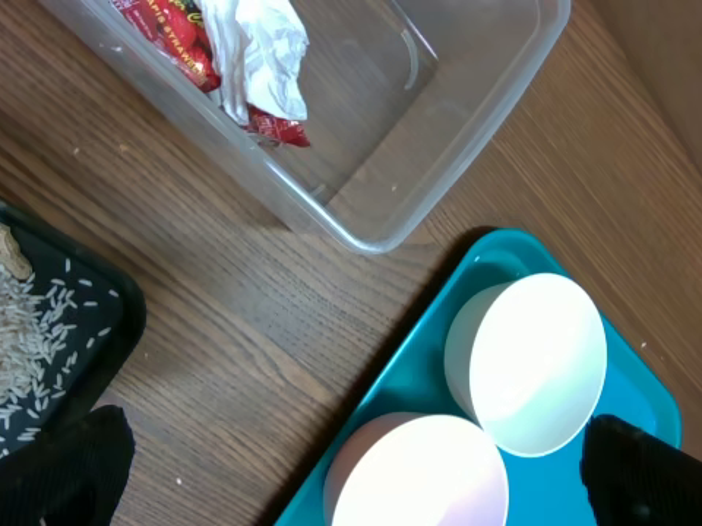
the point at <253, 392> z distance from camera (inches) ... 11
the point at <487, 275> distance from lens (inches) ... 13
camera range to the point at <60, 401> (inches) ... 9
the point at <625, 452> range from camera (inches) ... 3
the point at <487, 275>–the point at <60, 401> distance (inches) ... 11
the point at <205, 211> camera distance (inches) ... 10
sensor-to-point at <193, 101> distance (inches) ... 7
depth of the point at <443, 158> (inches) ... 9
